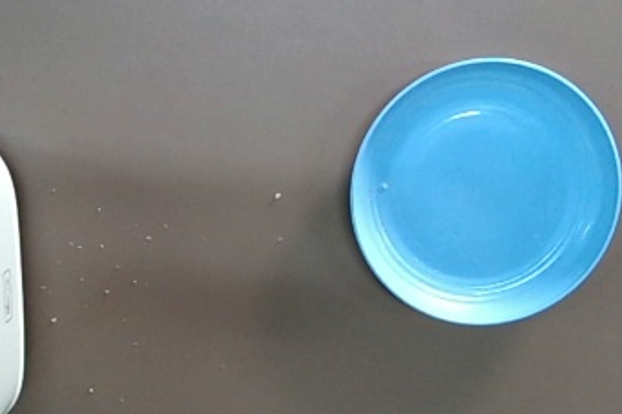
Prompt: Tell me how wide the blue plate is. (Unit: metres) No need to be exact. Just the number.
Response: 0.20

